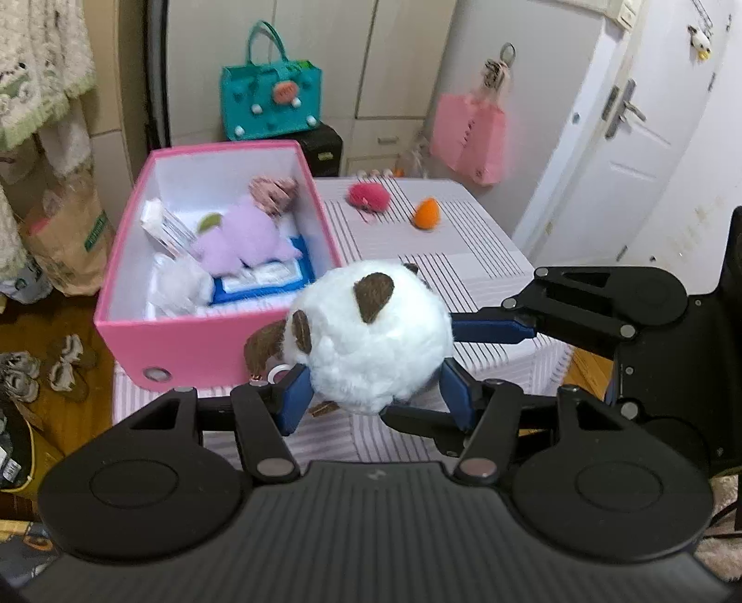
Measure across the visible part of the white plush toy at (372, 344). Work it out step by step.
True span ~ 6.8 cm
Endpoints: (322, 277), (411, 395)
Span in the image = sqrt((411 - 322)**2 + (395 - 277)**2) = 148 px
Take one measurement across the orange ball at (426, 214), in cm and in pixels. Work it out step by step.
True span ~ 4.7 cm
Endpoints: (426, 199), (426, 229)
Span in the image = 229 - 199 = 30 px
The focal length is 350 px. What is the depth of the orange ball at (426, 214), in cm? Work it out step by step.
Depth = focal length * true span / span in the image = 350 * 4.7 / 30 = 54.8 cm
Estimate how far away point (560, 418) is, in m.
0.07
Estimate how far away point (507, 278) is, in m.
0.49
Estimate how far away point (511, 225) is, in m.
1.10
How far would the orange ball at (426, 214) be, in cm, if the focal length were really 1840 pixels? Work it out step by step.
Depth = focal length * true span / span in the image = 1840 * 4.7 / 30 = 288.3 cm
